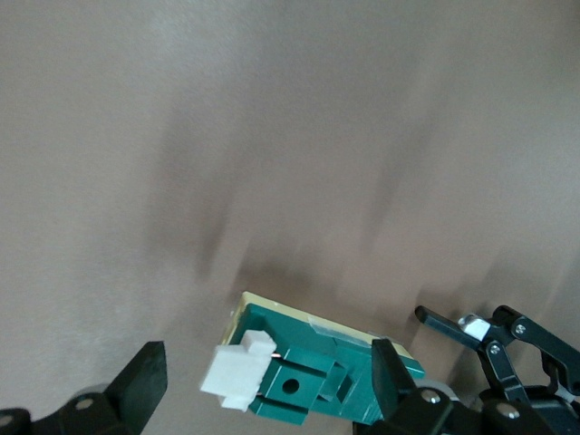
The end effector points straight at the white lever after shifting 0.014 meters left and 0.009 meters down.
